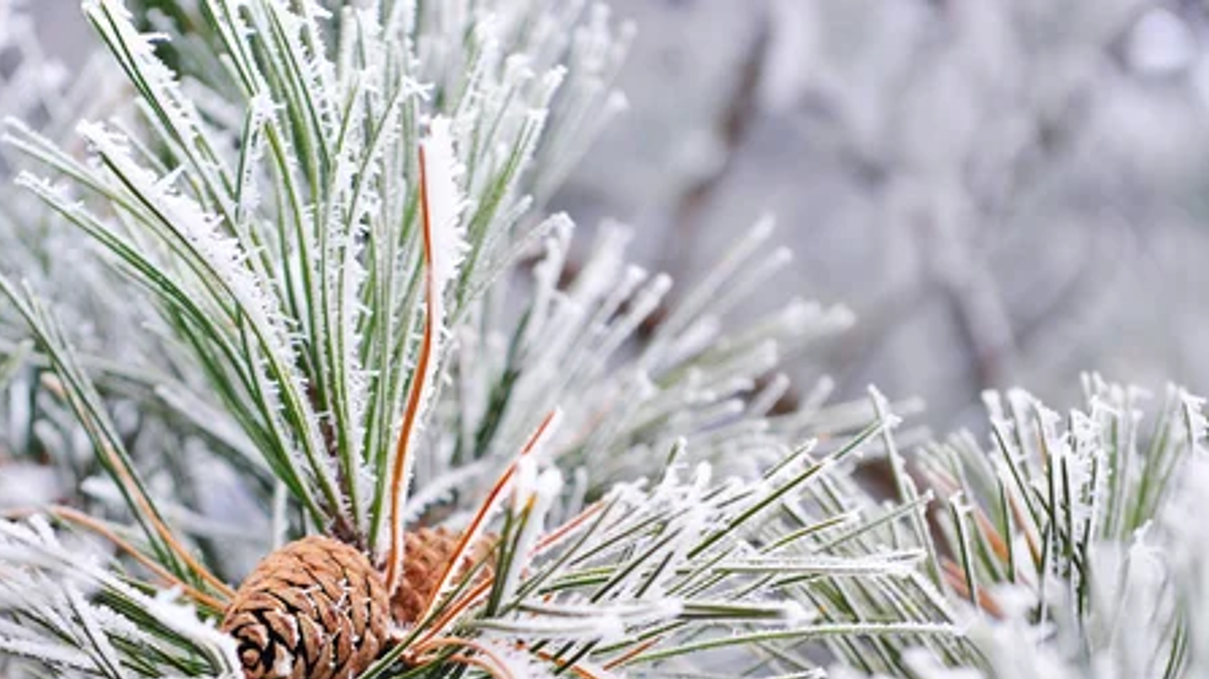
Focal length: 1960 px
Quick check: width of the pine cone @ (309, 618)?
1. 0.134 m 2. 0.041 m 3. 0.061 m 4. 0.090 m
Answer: 2.
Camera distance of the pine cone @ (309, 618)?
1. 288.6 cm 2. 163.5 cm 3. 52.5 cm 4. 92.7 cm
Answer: 3.
